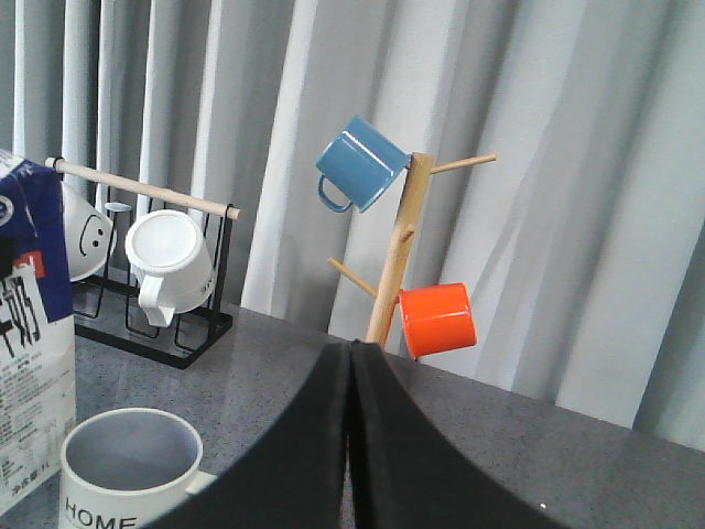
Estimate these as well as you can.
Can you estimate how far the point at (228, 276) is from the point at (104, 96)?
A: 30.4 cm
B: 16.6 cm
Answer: A: 30.4 cm
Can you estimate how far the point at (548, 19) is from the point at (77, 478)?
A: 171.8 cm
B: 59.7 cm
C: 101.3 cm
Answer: B: 59.7 cm
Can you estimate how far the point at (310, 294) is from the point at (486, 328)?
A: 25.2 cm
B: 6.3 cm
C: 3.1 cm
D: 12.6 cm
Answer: A: 25.2 cm
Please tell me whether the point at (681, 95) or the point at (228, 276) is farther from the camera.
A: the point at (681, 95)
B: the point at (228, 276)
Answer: B: the point at (228, 276)
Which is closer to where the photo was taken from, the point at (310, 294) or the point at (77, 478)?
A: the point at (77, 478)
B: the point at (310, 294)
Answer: A: the point at (77, 478)
